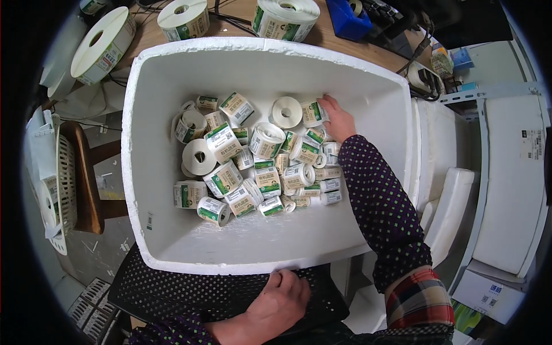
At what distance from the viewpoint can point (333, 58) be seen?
262mm

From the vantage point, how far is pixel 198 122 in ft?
1.347

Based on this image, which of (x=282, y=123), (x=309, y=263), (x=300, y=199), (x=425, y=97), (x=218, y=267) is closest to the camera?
(x=218, y=267)

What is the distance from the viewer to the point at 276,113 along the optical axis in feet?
1.559

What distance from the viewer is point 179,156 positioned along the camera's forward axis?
40.6 cm

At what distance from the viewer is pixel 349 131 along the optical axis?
1.412 feet

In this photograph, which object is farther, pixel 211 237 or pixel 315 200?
pixel 315 200

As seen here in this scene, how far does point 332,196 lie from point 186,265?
47.4 cm

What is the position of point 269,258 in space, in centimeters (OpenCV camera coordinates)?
(-3.8, 16.2, 28.2)

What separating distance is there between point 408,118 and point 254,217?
475 mm

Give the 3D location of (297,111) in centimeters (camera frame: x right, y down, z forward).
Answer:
(1.9, -16.0, 49.1)

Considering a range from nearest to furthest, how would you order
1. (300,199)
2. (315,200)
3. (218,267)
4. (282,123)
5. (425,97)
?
(218,267) → (425,97) → (282,123) → (300,199) → (315,200)

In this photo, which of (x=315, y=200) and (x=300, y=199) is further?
(x=315, y=200)

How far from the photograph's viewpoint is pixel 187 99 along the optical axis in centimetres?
42.7

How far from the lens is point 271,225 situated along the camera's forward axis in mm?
423

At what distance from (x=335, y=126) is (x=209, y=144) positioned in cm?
30.5

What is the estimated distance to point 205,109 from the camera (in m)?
0.452

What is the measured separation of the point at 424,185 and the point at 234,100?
1.782ft

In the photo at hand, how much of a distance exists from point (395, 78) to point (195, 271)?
0.561m

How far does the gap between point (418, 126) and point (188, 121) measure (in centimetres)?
61.4

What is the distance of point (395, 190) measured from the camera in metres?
0.273

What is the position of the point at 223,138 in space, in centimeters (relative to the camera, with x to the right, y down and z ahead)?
(-15.3, -6.5, 37.6)

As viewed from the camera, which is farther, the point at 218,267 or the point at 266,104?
the point at 266,104
